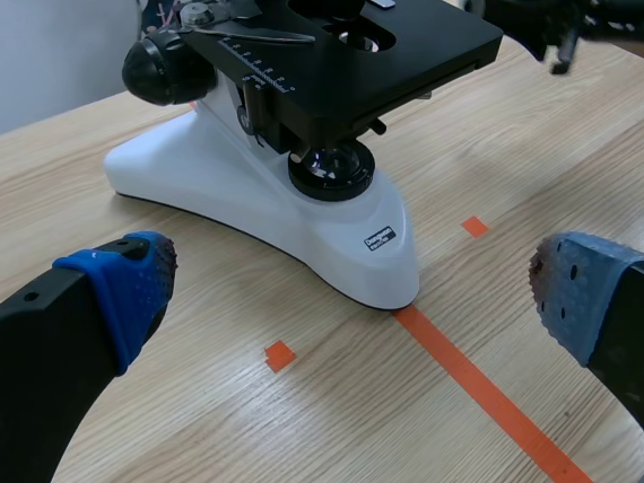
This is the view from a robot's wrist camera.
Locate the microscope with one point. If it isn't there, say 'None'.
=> <235, 186>
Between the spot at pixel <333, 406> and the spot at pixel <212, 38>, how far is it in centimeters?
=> 24.4 centimeters
